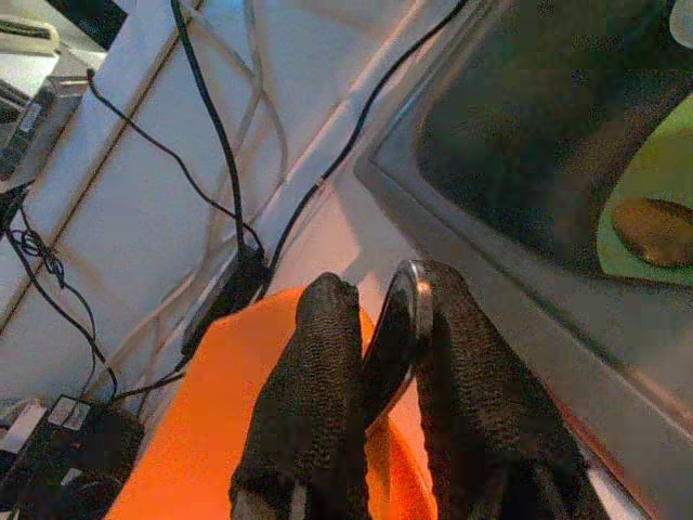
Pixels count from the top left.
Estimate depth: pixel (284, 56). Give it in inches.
16.7 in
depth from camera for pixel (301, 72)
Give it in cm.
43.6 cm
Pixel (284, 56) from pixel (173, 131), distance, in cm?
13.0 cm
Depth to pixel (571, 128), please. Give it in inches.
15.7 in
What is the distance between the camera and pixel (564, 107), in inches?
15.6 in
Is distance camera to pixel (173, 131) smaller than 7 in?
no
